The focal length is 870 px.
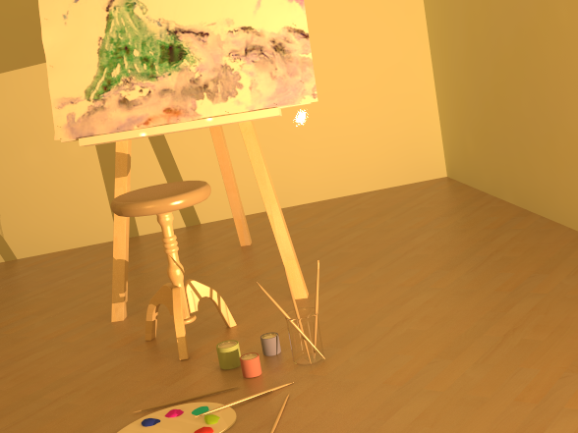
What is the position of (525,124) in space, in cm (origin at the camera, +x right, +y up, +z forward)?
(108, 42, 398)

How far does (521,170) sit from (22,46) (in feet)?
8.99

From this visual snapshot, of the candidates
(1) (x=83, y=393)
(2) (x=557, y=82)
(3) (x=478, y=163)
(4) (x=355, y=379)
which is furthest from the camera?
(3) (x=478, y=163)

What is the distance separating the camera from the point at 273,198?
11.1ft

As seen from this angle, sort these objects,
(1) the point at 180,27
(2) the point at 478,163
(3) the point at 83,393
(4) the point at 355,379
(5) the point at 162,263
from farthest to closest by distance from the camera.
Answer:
(2) the point at 478,163 > (5) the point at 162,263 > (1) the point at 180,27 > (3) the point at 83,393 > (4) the point at 355,379

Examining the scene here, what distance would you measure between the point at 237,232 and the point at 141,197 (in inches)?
52.6

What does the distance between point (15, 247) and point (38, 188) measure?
1.22 feet

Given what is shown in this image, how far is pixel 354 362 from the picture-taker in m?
2.68

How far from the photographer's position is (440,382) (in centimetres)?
244

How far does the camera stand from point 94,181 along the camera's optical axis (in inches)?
195

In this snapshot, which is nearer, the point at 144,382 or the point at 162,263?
the point at 144,382

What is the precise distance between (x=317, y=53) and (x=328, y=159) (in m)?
0.62

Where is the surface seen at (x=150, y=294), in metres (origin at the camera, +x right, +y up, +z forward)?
(-0.60, -0.34, 3.80)

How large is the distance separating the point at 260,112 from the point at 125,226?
0.71 meters

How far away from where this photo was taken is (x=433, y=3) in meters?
4.88

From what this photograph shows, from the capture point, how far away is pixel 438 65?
5012mm

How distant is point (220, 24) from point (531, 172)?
1.64 meters

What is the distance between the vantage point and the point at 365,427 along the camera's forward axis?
225 centimetres

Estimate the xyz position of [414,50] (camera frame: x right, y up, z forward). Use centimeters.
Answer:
(74, 98, 510)

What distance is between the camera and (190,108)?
335cm

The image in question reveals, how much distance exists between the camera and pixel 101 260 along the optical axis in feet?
15.0

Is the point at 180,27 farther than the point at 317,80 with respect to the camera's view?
No

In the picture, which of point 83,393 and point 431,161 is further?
point 431,161
